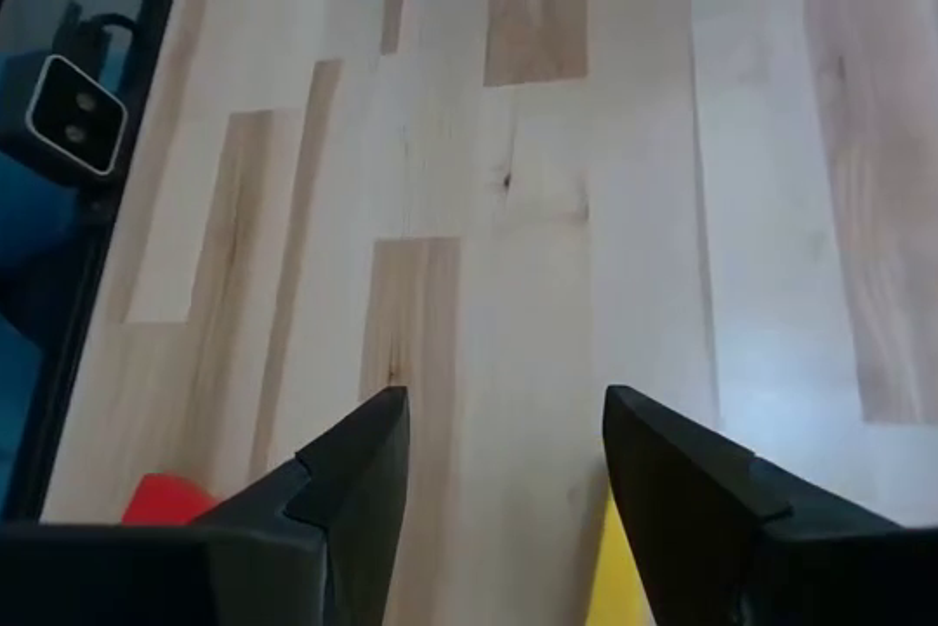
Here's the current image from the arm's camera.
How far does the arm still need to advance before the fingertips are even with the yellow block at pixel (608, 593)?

34 millimetres

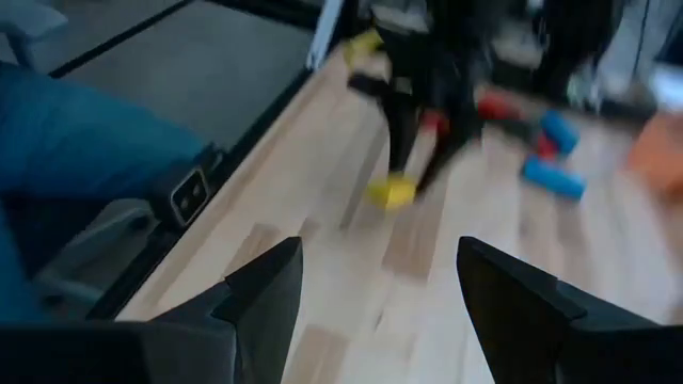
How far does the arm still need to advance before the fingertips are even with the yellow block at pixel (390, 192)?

202 millimetres

